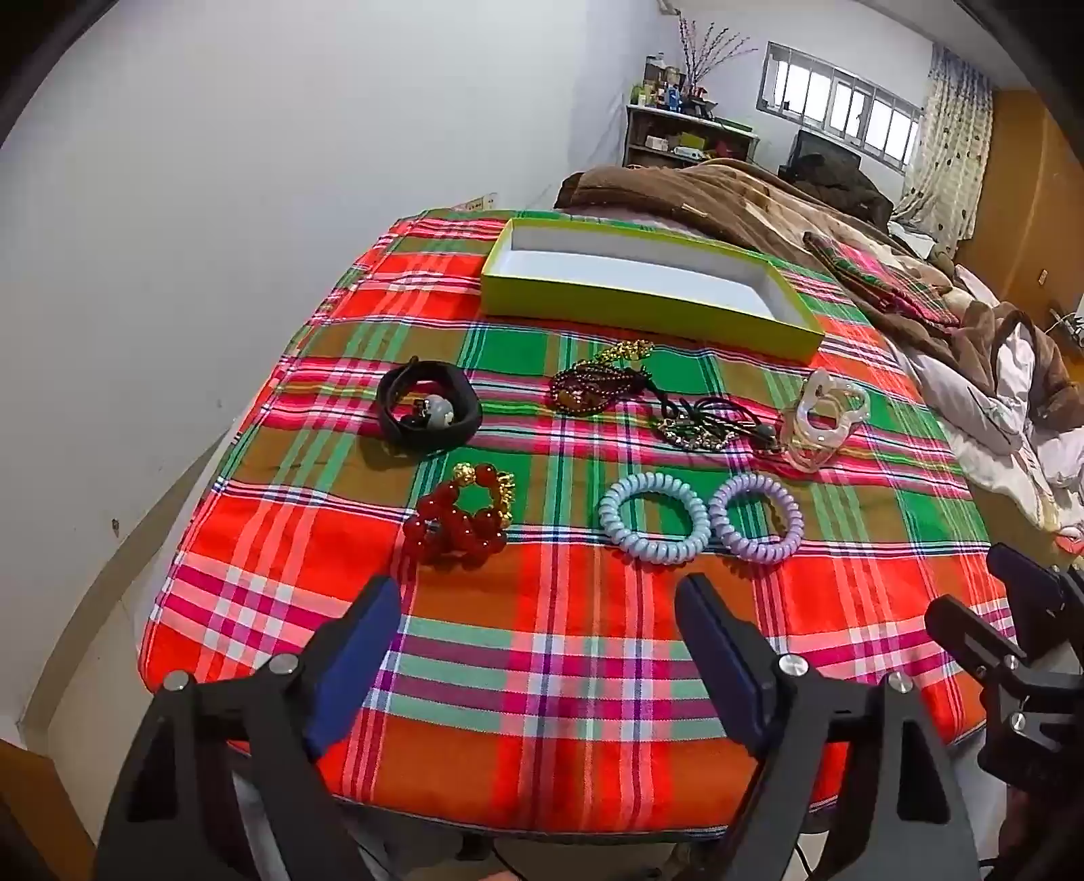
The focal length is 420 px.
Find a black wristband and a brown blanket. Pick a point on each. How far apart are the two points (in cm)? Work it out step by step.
Black wristband: at (400, 432), depth: about 20.1 cm
Brown blanket: at (739, 203), depth: about 63.7 cm
Difference in the image plane: about 69.7 cm
Depth difference = 63.7 - 20.1 = 43.6 cm
Total distance = sqrt(difference in the image plane^2 + depth difference^2) = sqrt(69.7^2 + 43.6^2) = 82.2 cm
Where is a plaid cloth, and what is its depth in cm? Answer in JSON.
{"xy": [540, 695], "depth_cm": 13.9}
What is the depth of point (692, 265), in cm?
37.4
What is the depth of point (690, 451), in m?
0.223
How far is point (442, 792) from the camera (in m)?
0.112
